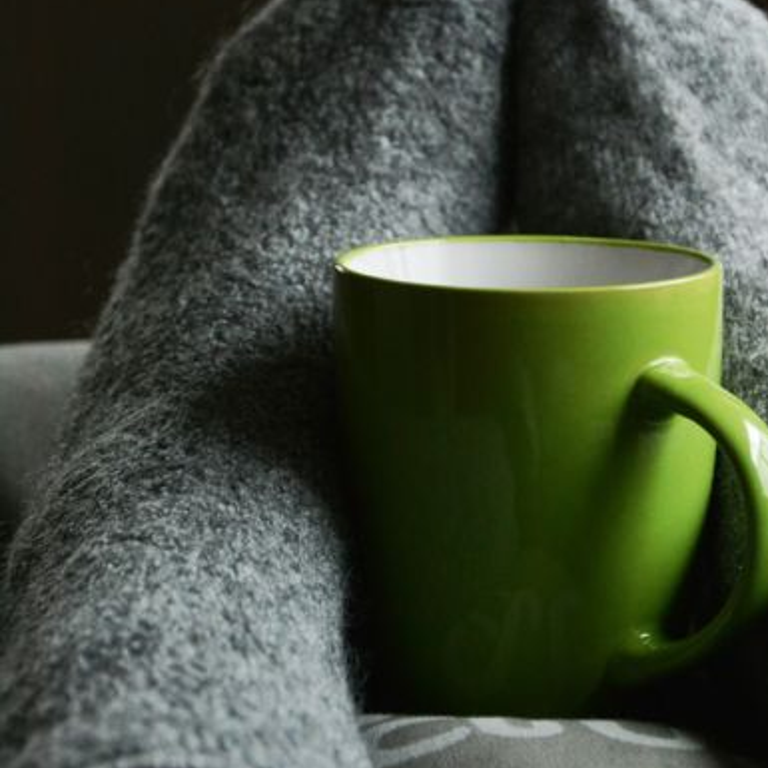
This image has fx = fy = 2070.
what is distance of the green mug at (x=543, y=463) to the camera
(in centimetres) 44.4 cm.
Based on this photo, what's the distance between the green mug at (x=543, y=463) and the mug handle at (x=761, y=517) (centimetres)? 4.8 cm.
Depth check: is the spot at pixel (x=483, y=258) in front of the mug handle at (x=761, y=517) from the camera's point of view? No.
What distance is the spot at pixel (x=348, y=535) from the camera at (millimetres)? 477 mm.
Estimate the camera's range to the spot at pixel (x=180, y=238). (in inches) 23.3 in.
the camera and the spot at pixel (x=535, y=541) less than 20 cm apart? No.
